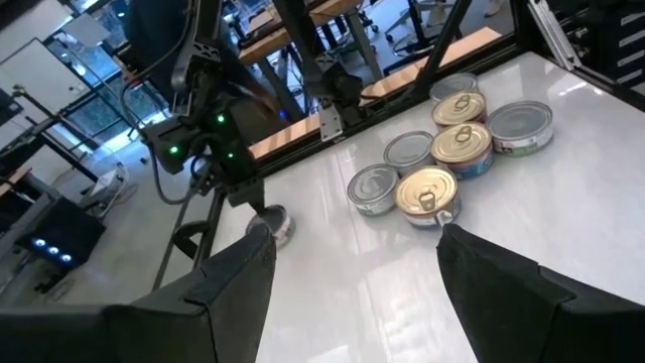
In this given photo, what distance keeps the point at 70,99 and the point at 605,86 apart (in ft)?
17.86

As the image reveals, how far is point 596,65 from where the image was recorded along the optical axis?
2.162 ft

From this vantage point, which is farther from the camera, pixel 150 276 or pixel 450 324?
pixel 150 276

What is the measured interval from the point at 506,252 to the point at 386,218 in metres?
0.43

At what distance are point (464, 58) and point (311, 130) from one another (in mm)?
371

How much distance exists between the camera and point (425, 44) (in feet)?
8.00

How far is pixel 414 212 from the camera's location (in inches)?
17.19

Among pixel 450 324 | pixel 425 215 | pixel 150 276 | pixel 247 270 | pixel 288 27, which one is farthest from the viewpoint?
pixel 150 276

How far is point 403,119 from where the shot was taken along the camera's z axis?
2.197 feet

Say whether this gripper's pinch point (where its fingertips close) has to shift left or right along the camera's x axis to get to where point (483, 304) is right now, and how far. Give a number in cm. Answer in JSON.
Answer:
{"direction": "right", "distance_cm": 2.9}

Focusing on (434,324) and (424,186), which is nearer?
(434,324)

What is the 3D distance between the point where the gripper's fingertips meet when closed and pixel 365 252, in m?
0.39

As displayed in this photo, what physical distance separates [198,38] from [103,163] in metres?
4.95

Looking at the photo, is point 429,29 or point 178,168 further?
point 429,29

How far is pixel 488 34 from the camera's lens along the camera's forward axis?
720mm

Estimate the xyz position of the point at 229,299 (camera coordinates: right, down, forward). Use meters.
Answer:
(-0.020, 0.024, 0.067)

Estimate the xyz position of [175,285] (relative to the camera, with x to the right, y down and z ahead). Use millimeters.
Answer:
(-30, 20, 65)

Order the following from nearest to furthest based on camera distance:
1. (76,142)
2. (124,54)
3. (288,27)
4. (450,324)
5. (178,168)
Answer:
1. (450,324)
2. (178,168)
3. (288,27)
4. (124,54)
5. (76,142)

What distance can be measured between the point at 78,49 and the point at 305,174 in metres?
4.86

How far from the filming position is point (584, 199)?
38.5 cm

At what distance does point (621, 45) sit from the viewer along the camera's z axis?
0.63m

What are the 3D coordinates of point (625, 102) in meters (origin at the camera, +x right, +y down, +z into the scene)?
(0.422, -0.116, 0.454)

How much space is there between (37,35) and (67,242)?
274.5 cm

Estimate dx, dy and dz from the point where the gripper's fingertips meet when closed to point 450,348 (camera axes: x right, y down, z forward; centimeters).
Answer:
(12.3, 15.5, 23.5)

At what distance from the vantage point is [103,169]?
14.172 feet

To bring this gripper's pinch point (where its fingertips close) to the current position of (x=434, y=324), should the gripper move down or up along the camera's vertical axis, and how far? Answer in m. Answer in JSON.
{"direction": "down", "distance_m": 0.140}

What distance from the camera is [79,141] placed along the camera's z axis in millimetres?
4432
